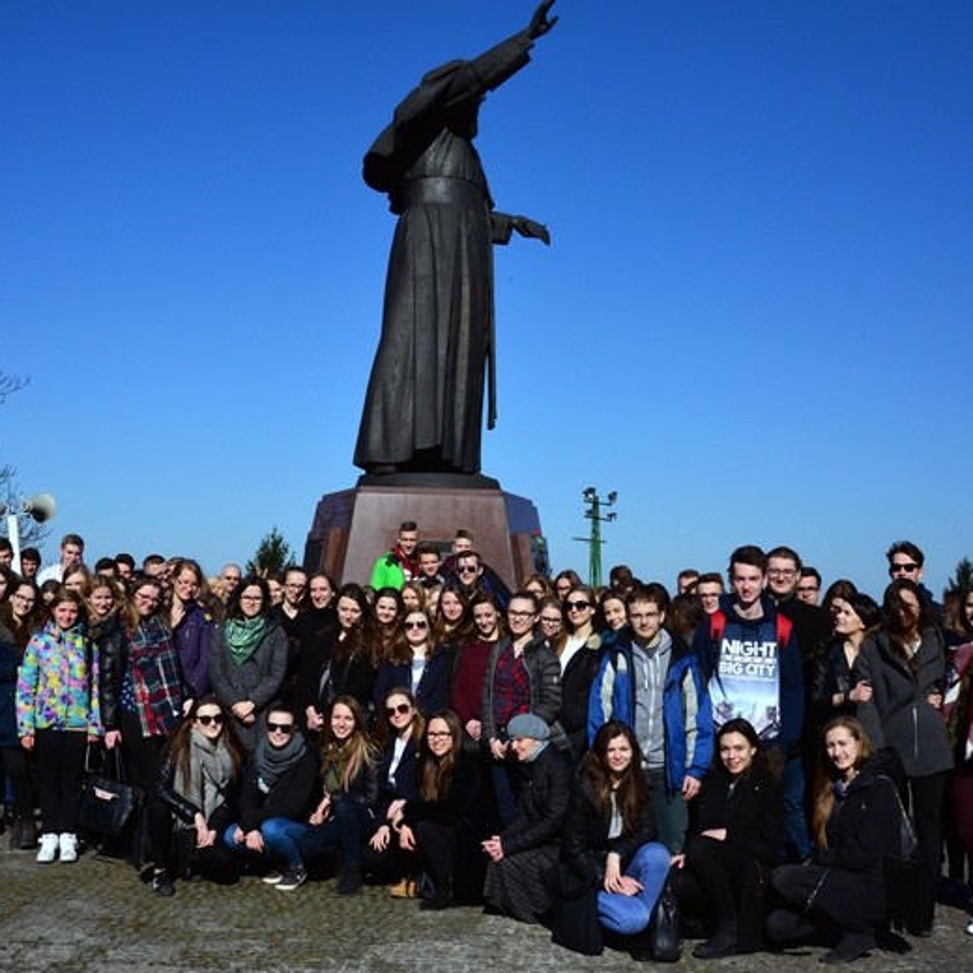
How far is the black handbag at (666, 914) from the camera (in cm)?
515.2
